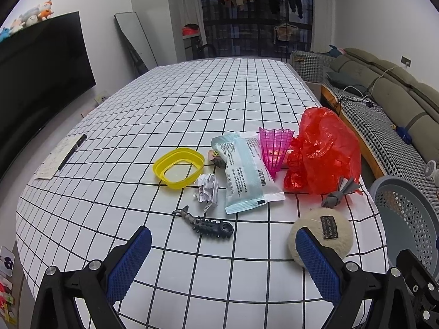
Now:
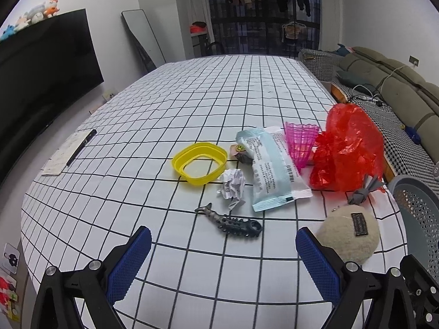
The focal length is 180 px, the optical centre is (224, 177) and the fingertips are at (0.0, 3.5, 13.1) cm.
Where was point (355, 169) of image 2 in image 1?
[328, 173]
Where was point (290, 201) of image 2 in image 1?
[262, 203]
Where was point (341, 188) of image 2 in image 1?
[314, 192]
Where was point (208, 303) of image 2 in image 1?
[182, 299]
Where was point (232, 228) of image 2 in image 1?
[204, 229]
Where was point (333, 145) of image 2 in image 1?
[303, 149]
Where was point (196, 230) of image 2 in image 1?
[173, 231]
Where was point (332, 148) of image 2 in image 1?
[303, 152]
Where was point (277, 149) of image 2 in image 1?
[250, 154]
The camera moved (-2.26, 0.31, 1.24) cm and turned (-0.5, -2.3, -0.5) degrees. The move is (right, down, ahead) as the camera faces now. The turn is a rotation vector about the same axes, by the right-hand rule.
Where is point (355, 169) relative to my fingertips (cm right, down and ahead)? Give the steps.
Match in image 1: (328, 173)
Lens distortion: too large to triangulate
Estimated depth ≈ 16.4 cm
Right of the camera ≈ 14.8 cm
Down from the camera ≈ -0.9 cm
From the fingertips = (right, down, depth) − fingertips = (14.8, -0.9, 16.4) − (0.0, 3.5, 13.1) = (14.8, -4.4, 3.3) cm
Between the fingers? no
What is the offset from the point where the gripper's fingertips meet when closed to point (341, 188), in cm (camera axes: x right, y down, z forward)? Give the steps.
Match in image 1: (314, 192)
Lens distortion: too large to triangulate
Estimated depth ≈ 18.0 cm
Right of the camera ≈ 13.9 cm
Down from the camera ≈ 1.3 cm
From the fingertips = (right, down, depth) − fingertips = (13.9, 1.3, 18.0) − (0.0, 3.5, 13.1) = (13.9, -2.2, 4.9) cm
Between the fingers? no
